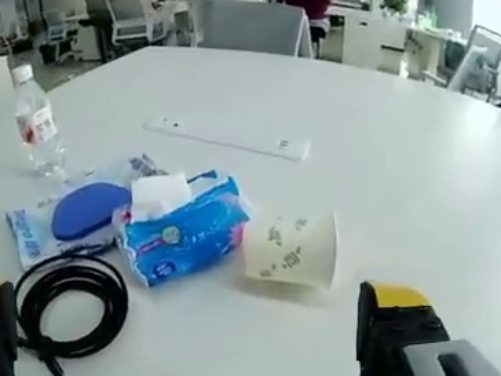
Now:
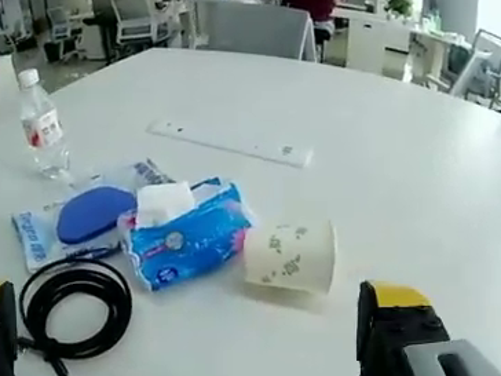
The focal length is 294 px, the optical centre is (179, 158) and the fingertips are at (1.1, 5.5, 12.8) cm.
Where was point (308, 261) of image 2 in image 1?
[309, 253]
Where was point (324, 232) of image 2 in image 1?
[325, 222]
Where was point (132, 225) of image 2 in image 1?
[127, 219]
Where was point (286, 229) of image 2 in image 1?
[286, 220]
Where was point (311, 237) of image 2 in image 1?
[312, 228]
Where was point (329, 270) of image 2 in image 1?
[331, 262]
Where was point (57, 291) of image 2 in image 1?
[51, 288]
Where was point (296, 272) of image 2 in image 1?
[297, 264]
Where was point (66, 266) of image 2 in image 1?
[61, 263]
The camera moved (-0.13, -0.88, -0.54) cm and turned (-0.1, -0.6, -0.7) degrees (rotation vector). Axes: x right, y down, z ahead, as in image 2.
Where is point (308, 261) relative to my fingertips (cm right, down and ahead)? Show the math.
Same point in image 1: (309, 253)
Lens distortion: too large to triangulate
Depth by eye ≈ 22.7 cm
Right of the camera ≈ 11.3 cm
Down from the camera ≈ 9.0 cm
Offset = (right, down, depth) - fingertips = (11.3, 9.0, 22.7) - (1.1, 5.5, 12.8) = (10.2, 3.5, 9.9) cm
Between the fingers? no
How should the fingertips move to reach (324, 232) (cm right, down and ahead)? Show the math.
Same point in image 1: (325, 222)
Lens distortion: too large to triangulate
Depth by eye ≈ 23.5 cm
Right of the camera ≈ 13.0 cm
Down from the camera ≈ 6.6 cm
Offset = (right, down, depth) - fingertips = (13.0, 6.6, 23.5) - (1.1, 5.5, 12.8) = (11.9, 1.1, 10.7) cm
Between the fingers? no
